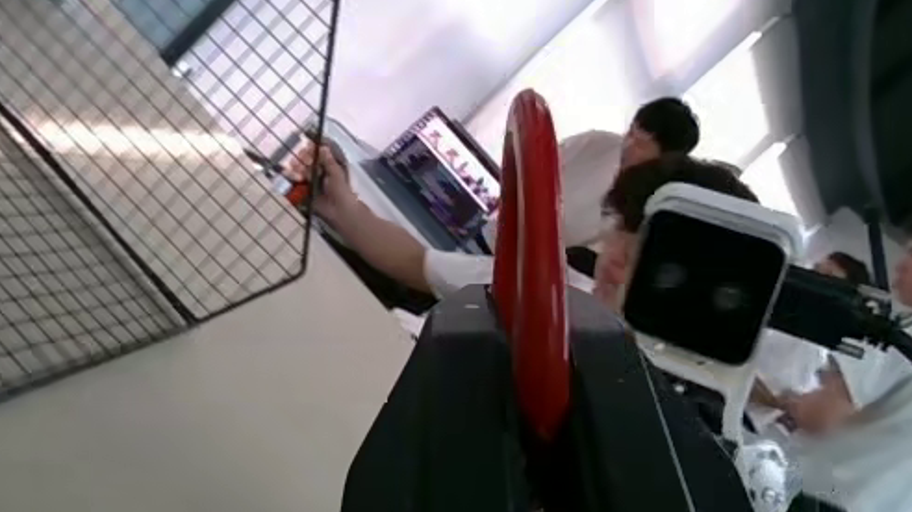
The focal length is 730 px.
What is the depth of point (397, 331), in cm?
69.0
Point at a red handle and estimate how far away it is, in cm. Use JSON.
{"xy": [523, 314], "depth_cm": 7.0}
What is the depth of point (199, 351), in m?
0.379
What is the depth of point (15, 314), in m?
0.289
